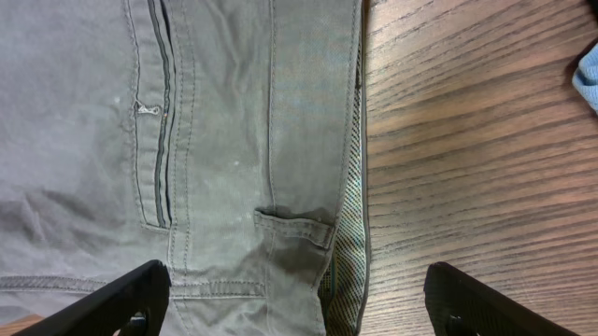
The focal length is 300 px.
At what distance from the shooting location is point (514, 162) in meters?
0.14

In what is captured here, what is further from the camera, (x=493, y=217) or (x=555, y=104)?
(x=493, y=217)

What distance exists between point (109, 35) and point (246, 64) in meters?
0.09

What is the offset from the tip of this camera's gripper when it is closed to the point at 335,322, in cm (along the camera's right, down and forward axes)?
(2.6, 6.6, 10.1)

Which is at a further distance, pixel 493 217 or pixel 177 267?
pixel 177 267

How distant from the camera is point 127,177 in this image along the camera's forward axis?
20.0cm

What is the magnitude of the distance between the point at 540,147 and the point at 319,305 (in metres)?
0.15

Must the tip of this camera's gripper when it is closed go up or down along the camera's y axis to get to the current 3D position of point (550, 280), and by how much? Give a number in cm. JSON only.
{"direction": "down", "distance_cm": 2.4}

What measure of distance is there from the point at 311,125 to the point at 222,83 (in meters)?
0.06

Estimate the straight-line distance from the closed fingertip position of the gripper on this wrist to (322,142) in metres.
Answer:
0.09

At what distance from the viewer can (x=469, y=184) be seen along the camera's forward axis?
0.15 m

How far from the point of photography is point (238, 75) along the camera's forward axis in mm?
165

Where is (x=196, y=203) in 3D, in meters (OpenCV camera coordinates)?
(-0.064, 0.023, 0.193)

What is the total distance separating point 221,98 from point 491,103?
137 mm

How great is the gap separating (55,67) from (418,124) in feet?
0.72

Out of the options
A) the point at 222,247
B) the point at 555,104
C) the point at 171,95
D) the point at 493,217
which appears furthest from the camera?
the point at 222,247

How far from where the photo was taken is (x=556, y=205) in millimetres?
144

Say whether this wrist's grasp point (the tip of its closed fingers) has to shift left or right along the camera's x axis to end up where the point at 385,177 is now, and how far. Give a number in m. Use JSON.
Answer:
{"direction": "right", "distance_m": 0.049}

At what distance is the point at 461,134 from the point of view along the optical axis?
0.15 meters

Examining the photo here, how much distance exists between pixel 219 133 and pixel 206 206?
4.9 centimetres

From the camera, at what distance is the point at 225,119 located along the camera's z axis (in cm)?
17.4

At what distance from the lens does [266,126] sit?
168 mm

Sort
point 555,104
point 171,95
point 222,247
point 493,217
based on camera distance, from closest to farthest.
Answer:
point 555,104 < point 493,217 < point 171,95 < point 222,247

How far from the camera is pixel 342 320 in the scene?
19.4cm

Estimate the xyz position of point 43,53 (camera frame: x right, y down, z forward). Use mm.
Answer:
(-159, -71, 188)

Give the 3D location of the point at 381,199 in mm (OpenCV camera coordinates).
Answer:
(47, 18, 169)

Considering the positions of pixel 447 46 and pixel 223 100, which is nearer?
pixel 447 46
